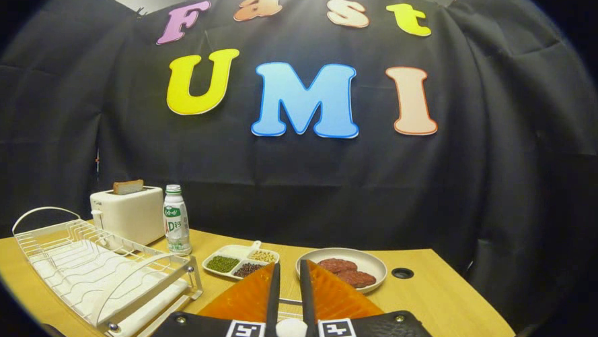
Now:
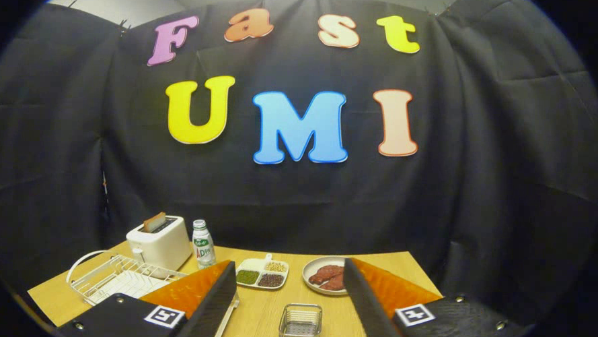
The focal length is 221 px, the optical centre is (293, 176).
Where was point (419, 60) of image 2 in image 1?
[431, 43]
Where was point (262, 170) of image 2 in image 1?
[260, 143]
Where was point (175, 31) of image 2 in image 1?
[187, 14]
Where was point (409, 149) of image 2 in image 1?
[428, 128]
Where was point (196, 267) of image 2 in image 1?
[166, 247]
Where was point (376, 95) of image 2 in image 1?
[389, 71]
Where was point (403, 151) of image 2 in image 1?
[422, 130]
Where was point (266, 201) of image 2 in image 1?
[262, 181]
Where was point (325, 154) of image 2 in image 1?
[332, 128]
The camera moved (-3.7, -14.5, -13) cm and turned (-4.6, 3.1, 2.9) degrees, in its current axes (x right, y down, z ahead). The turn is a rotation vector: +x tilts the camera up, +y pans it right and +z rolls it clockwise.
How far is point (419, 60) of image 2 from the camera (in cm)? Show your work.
Match in image 1: (431, 43)
Lens distortion: too large to triangulate
Depth ≈ 73.3 cm
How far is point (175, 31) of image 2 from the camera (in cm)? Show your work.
Match in image 1: (187, 14)
Lens distortion: too large to triangulate
Depth ≈ 72.6 cm
